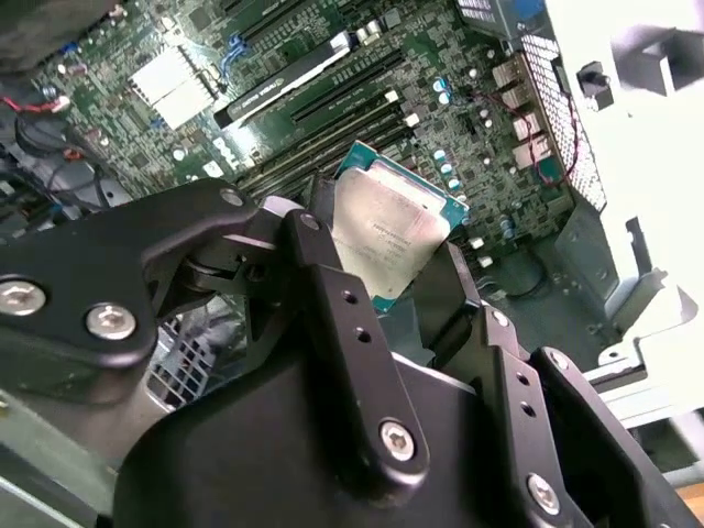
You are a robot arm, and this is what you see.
### Depth check: which is nearer the camera, the spot at (616,331) or the cpu at (391,226)?
Going with the cpu at (391,226).

